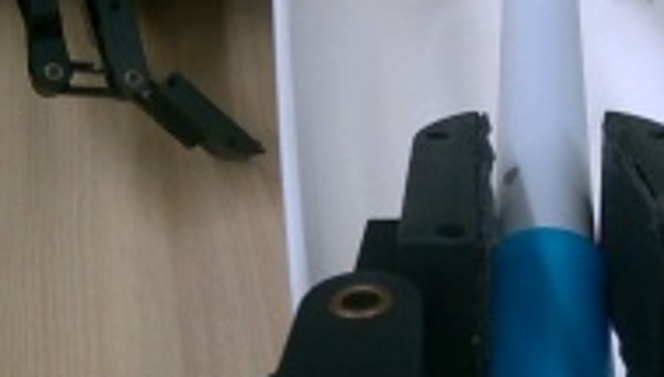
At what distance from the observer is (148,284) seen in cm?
26.9

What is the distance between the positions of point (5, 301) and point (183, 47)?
0.112 metres

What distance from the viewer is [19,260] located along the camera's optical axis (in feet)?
0.926

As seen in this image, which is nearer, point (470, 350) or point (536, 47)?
point (470, 350)

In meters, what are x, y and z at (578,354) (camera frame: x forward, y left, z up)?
(0.078, -0.026, -0.018)

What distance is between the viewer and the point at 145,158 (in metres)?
0.293

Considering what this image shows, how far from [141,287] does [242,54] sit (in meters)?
0.098

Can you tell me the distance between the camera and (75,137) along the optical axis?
0.994ft

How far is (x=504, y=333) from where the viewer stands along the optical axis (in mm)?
82

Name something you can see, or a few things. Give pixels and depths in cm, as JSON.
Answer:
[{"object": "blue-capped marker", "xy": [543, 85], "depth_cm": 11.4}]

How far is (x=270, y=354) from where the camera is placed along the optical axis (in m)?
0.249

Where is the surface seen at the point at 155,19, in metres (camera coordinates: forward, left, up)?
(0.325, 0.070, 0.070)

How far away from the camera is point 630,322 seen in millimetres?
78

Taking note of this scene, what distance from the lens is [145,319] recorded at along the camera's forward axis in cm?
26.3

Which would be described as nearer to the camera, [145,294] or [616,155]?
[616,155]

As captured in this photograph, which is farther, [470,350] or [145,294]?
[145,294]

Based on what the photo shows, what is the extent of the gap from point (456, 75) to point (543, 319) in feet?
0.671

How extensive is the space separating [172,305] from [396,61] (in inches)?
4.31
